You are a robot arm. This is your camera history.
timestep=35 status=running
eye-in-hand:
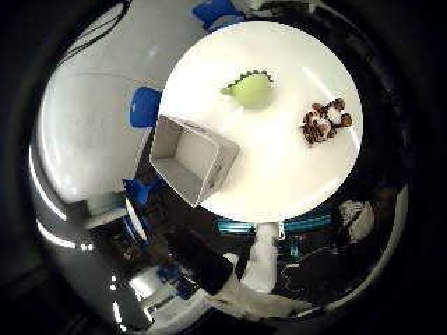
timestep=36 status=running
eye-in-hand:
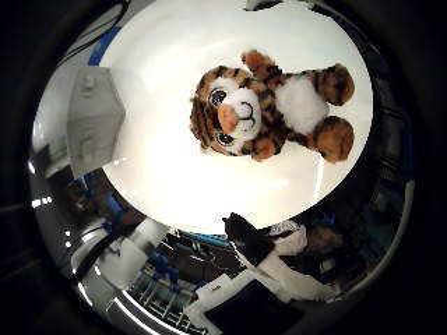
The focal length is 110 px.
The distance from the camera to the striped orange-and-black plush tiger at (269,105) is 0.075 m.
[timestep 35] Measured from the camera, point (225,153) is 0.312 m away.
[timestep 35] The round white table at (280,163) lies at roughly 0.336 m from the camera.
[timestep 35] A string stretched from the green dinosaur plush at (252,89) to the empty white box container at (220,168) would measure 0.255 m.
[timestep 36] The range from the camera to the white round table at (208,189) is 0.187 m.
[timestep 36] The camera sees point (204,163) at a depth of 0.172 m.
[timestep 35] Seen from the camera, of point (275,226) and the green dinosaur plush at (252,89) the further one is point (275,226).
